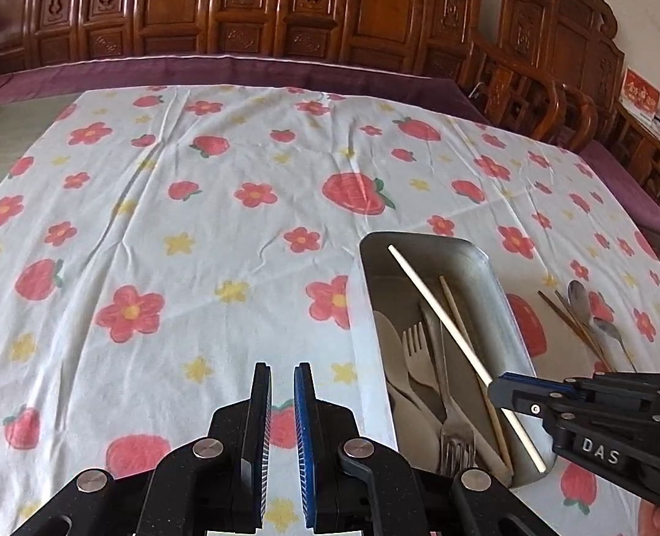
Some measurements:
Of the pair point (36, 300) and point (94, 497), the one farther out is point (36, 300).
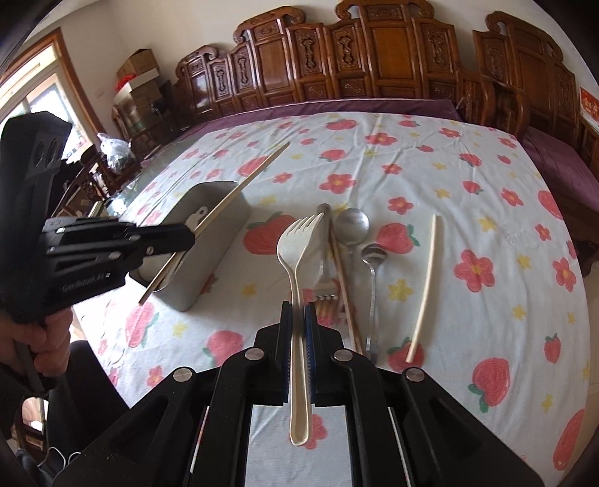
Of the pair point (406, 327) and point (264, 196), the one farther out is point (264, 196).
